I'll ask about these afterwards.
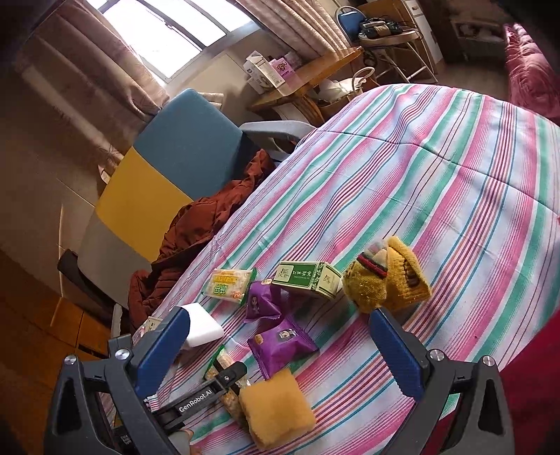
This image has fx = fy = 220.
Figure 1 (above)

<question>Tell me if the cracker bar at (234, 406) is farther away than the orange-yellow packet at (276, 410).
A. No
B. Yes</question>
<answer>B.</answer>
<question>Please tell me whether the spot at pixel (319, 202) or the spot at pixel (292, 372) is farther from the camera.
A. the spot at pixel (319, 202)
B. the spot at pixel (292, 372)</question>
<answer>A.</answer>
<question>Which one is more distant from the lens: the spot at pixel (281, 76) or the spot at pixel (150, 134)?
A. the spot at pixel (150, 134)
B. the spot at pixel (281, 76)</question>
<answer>B.</answer>
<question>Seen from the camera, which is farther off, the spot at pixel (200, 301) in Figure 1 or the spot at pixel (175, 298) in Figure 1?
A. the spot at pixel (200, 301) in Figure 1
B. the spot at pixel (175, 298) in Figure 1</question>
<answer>B.</answer>
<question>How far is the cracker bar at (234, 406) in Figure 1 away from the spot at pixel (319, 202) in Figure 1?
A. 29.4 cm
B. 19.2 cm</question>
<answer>A.</answer>
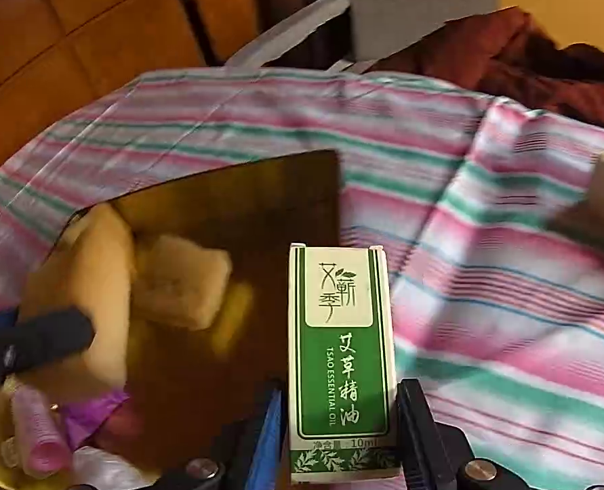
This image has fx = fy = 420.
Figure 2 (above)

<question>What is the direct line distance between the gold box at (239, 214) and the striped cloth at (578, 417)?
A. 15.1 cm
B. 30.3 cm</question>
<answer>B.</answer>
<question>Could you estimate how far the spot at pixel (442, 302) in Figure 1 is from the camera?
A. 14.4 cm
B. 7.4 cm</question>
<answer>A.</answer>
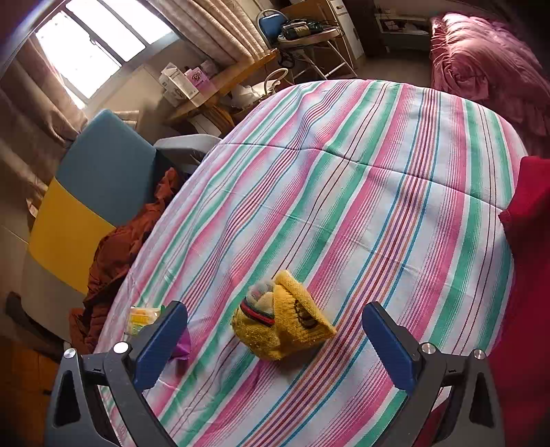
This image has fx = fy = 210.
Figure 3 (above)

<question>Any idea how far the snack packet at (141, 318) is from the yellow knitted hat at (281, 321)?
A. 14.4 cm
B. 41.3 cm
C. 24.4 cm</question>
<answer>C.</answer>
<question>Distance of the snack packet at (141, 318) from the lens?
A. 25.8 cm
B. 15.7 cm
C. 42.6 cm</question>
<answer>A.</answer>
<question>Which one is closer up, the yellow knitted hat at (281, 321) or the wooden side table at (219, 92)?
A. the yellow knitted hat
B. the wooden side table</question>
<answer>A.</answer>
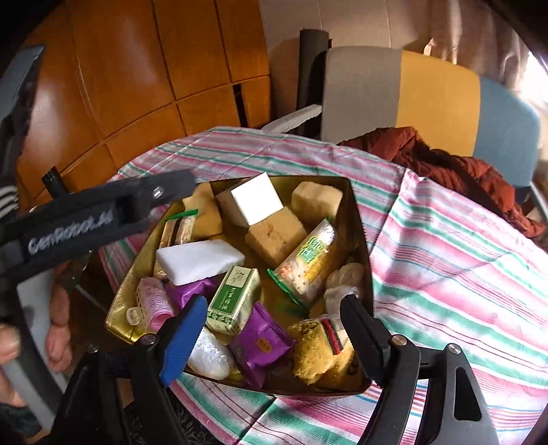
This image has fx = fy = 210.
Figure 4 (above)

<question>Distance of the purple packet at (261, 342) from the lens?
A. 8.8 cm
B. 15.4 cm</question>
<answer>B.</answer>
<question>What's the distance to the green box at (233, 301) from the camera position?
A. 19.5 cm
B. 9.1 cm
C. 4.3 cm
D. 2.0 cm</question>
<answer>A.</answer>
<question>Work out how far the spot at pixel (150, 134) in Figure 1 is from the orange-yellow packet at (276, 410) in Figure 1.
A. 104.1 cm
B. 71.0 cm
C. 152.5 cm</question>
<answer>A.</answer>
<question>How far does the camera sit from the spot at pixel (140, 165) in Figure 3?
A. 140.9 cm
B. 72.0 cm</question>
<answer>B.</answer>
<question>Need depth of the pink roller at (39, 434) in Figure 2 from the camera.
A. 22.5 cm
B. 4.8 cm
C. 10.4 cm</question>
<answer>A.</answer>
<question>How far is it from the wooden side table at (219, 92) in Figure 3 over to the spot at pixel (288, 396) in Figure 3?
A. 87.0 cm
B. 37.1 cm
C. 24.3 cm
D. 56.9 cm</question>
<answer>A.</answer>
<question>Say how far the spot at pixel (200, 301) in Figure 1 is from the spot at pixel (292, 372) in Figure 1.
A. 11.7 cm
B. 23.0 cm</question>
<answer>B.</answer>
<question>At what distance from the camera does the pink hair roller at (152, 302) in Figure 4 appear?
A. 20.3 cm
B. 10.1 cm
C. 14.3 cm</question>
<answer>A.</answer>
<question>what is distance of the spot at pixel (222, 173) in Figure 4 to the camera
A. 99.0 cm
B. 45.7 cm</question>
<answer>B.</answer>
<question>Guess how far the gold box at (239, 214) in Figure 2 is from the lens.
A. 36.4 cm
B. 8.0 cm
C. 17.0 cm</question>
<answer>A.</answer>
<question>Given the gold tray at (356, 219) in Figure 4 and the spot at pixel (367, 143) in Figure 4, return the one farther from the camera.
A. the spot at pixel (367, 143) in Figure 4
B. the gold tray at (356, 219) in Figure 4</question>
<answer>A.</answer>
